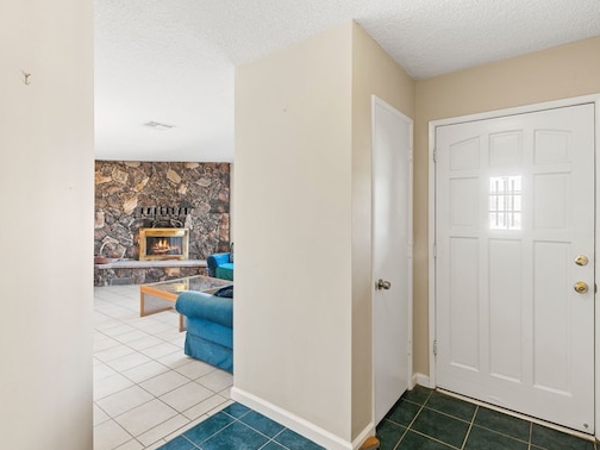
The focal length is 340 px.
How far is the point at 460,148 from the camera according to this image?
2.52 m

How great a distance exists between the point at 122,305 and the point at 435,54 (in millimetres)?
5208

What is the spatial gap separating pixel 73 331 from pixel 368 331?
152 centimetres

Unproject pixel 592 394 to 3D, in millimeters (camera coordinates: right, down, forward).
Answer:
(1762, 1021, 2091)

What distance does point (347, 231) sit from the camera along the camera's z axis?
1921 mm

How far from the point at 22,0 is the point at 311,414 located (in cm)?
235

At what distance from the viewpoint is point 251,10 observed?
181 cm

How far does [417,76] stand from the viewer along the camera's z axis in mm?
2634

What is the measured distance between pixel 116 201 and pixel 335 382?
6.46 meters

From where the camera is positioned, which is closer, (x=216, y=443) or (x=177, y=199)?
(x=216, y=443)

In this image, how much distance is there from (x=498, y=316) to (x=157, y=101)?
3.41 meters

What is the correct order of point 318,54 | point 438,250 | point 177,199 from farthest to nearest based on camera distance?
point 177,199 → point 438,250 → point 318,54

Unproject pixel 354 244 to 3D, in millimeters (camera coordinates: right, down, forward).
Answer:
(305, 109, 1932)

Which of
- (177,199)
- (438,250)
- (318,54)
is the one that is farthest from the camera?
(177,199)

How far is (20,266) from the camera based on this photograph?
1.14m

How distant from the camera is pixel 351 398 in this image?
76.1 inches

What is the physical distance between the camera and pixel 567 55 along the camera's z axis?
2119 millimetres

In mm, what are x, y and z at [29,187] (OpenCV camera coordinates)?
(-922, -128, 1163)

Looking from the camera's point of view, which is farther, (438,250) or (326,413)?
(438,250)

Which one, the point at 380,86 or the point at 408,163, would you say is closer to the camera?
the point at 380,86

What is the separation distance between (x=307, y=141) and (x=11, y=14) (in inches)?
55.3

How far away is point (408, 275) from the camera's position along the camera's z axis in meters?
2.67

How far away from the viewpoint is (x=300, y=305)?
2.15 m
